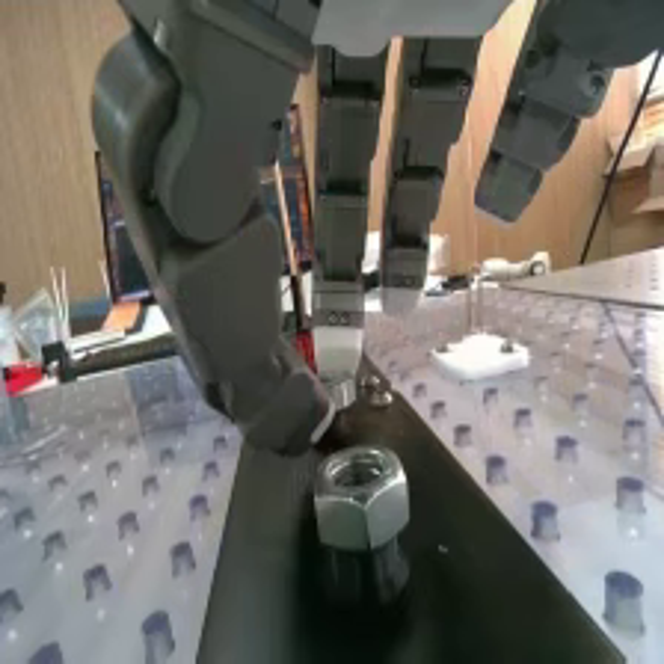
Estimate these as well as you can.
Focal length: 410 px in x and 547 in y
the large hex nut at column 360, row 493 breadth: 1.8 cm
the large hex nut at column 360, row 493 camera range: 7.7 cm
